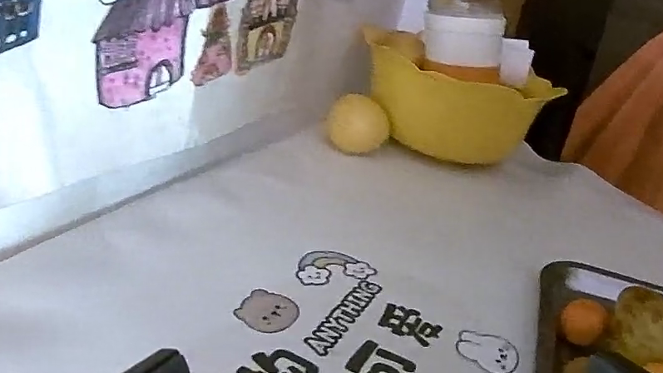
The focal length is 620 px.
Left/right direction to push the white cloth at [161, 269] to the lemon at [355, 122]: right.
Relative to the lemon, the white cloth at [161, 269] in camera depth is closer.
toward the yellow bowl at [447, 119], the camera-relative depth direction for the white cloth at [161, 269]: farther
